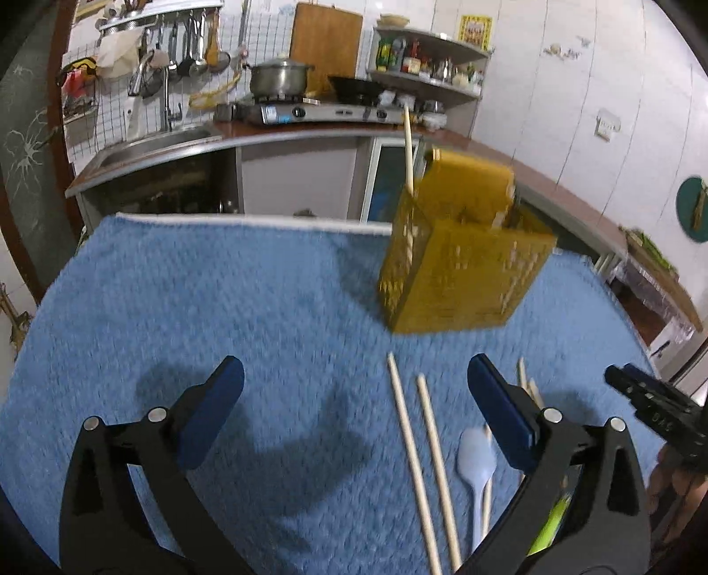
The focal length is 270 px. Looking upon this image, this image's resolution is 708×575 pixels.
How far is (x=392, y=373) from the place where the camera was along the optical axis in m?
0.229

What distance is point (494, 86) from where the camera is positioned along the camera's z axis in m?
1.209

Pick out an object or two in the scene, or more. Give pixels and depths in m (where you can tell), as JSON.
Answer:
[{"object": "bottles", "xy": [398, 55], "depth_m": 1.223}, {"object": "yellow poster", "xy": [476, 31]}]

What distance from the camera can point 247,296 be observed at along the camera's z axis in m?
0.271

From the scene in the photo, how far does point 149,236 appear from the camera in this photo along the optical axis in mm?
315

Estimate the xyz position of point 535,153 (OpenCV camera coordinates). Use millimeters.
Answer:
(1062, -752, 1214)

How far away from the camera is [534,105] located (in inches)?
42.17

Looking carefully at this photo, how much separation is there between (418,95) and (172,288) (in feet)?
6.290

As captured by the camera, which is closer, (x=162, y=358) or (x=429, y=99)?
(x=162, y=358)

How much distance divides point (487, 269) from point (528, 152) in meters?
1.568

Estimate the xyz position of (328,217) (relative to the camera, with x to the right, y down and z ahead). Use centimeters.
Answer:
(-12.3, -31.2, 129.5)

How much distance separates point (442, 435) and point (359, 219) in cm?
122.8

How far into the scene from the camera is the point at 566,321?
31.8 cm

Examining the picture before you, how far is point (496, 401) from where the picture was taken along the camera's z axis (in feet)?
0.258

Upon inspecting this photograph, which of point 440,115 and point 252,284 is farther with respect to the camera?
point 440,115

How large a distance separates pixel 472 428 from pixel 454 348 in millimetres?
88

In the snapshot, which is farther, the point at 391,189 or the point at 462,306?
the point at 391,189

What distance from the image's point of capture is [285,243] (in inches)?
13.70
